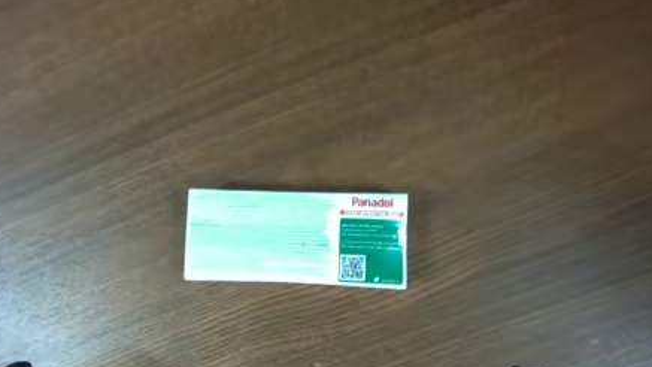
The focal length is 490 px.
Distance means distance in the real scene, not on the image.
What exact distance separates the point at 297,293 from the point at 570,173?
171 mm

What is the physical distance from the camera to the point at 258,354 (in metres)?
0.28

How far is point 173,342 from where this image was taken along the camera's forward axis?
0.912 feet

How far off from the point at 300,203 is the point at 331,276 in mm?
43

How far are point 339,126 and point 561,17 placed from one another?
0.14m

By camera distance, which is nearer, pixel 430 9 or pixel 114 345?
pixel 114 345

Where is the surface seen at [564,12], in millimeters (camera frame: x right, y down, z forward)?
(139, -100, 302)

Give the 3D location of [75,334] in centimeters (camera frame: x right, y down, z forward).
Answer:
(-15.3, 9.3, 27.8)

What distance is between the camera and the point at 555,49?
11.76 inches

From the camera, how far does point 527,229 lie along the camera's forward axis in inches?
11.25

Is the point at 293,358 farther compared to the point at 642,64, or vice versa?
the point at 642,64

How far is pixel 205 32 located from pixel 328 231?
0.15 m

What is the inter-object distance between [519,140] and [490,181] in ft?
0.10

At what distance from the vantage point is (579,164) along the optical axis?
29.0cm

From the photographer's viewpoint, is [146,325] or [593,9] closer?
[146,325]

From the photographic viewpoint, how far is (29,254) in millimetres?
285

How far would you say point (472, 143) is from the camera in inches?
11.49

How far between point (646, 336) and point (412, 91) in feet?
0.62

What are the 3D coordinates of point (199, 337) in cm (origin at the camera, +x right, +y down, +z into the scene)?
(-7.6, 9.2, 27.8)

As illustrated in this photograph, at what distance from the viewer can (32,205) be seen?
0.947 ft

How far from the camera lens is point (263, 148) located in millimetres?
292
